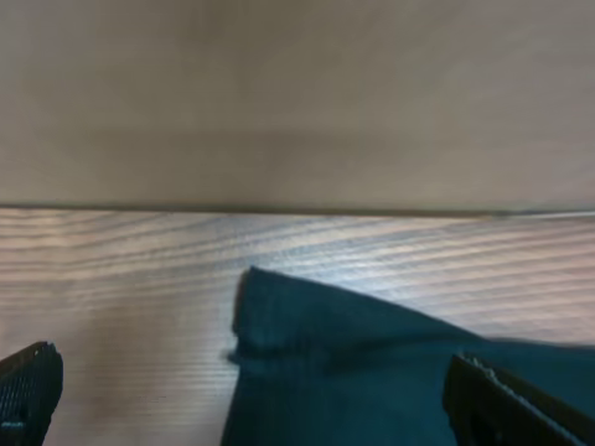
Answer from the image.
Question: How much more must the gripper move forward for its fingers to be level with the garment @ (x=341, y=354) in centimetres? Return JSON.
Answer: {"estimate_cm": 10}

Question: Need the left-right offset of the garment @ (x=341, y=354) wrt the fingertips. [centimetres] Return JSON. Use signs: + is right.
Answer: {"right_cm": 5}

